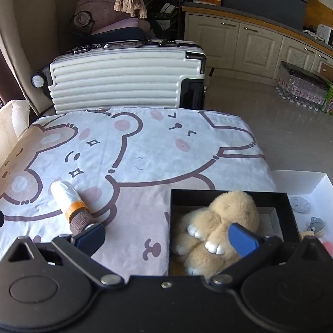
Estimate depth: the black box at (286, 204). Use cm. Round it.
27
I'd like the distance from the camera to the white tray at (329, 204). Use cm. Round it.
45
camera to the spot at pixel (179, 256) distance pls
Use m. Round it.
0.23
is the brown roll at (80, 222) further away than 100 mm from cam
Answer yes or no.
yes
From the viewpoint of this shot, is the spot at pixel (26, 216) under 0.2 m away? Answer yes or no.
no
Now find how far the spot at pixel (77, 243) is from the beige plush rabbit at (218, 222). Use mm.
197
